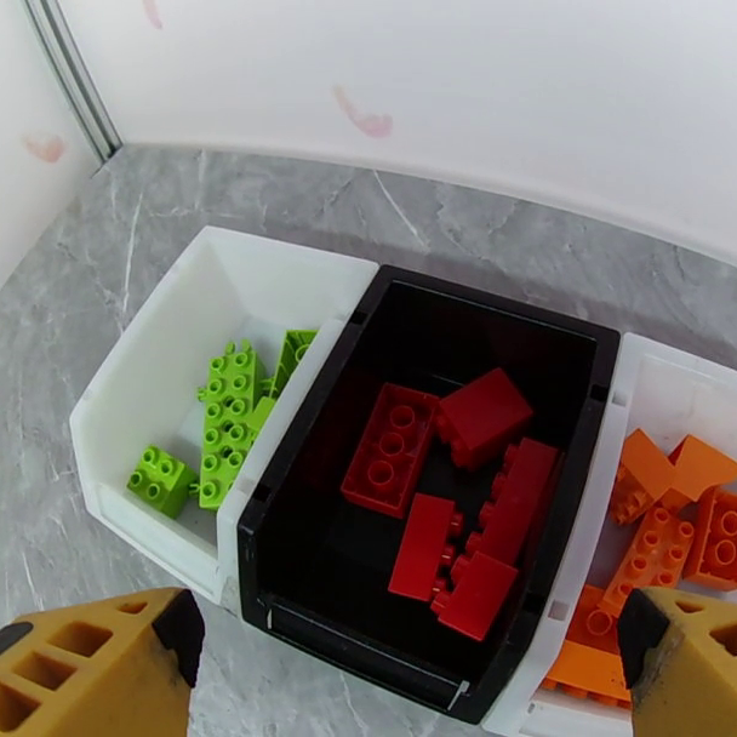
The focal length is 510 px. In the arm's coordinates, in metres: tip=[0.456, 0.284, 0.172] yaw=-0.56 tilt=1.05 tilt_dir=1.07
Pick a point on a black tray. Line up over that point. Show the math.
Black tray: pixel (490, 301)
Where the gripper would land: (443, 644)
Offset right in the picture ≈ 0.028 m
Offset up in the picture ≈ 0.143 m
Picture right, in the arm's axes = (cos(yaw), sin(yaw)) = (cos(-0.56), sin(-0.56)) = (0.847, -0.531)
Picture up, in the arm's axes = (-sin(yaw), cos(yaw)) = (0.531, 0.847)
Move = offset right × picture right + offset up × picture up = 0.028 × (0.847, -0.531) + 0.143 × (0.531, 0.847) = (0.100, 0.106) m
Goal = tip + move = (0.456, 0.284) + (0.100, 0.106) = (0.556, 0.390) m
Distance to move = √(0.100² + 0.106²) = 0.146 m
Lined up to begin with (within 0.02 m)? 0.146 ≥ 0.02, so no
